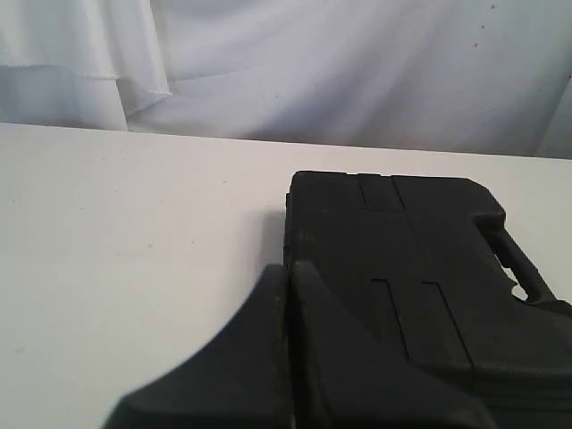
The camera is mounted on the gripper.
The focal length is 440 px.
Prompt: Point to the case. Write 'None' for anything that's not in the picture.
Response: column 420, row 268

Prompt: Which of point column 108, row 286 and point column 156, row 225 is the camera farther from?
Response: point column 156, row 225

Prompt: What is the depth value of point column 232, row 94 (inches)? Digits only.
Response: 33.2

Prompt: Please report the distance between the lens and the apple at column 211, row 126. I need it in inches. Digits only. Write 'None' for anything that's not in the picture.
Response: None

